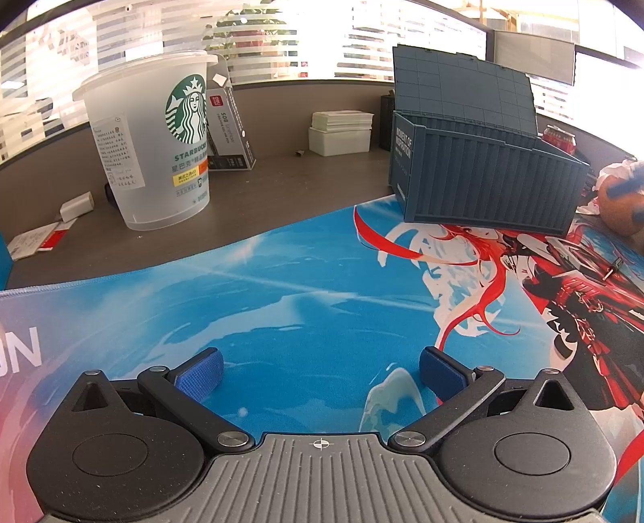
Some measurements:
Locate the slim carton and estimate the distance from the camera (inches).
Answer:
231,128, 14.7 in
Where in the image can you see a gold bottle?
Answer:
No gold bottle in view.
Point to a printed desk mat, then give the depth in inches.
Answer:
282,290, 8.2 in
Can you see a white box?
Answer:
Yes.
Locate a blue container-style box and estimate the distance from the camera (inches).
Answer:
479,177, 10.0 in
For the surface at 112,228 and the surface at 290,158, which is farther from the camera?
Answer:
surface at 290,158
